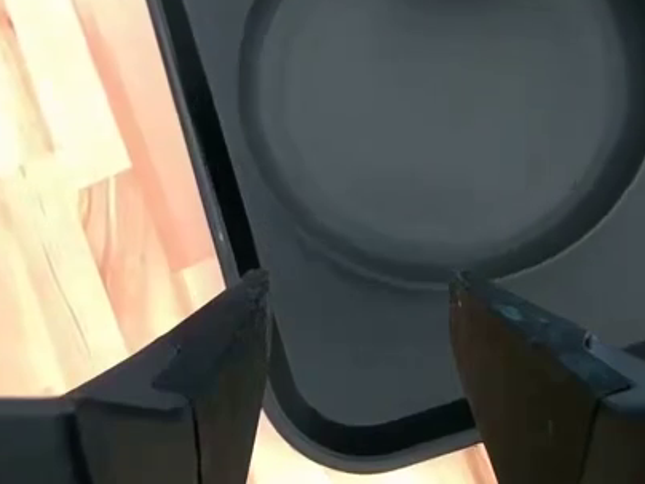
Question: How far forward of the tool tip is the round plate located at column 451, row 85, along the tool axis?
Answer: 255 mm

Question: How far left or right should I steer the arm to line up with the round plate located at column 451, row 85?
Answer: right by 79 mm

